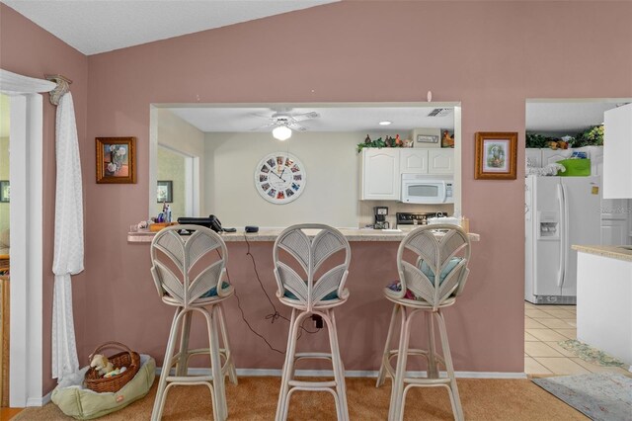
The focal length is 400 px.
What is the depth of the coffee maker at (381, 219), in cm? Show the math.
Endpoints: (381, 206), (381, 229)
Real span ~ 33.1 cm
Span in the image = 229 - 206 = 23 px
Depth = focal length * real span / span in the image = 400 * 33.1 / 23 = 575.7 cm
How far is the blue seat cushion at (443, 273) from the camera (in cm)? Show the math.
Endpoints: (419, 262), (462, 259)
Real span ~ 24.0 cm
Span in the image = sqrt((462 - 419)**2 + (262 - 259)**2) = 43 px
Depth = focal length * real span / span in the image = 400 * 24.0 / 43 = 223.3 cm
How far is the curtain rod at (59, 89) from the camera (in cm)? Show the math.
Endpoints: (55, 74), (55, 106)
Real span ~ 19.6 cm
Span in the image = 106 - 74 = 32 px
Depth = focal length * real span / span in the image = 400 * 19.6 / 32 = 245.0 cm
